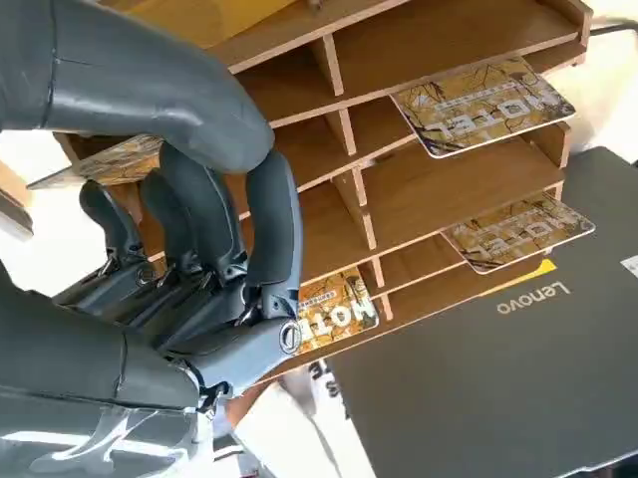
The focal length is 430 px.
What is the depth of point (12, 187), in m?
0.243
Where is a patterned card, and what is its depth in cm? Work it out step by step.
Pixel: (493, 102)
Opposite edges: (412, 127), (548, 84)
Size in the image = sqrt((548 - 412)**2 + (127 - 84)**2) = 143 px
Actual size ~ 5.4 cm
Distance = focal length * actual size / size in the image = 430 * 5.4 / 143 = 16.2 cm
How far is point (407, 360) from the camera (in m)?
0.341
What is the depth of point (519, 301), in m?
0.351
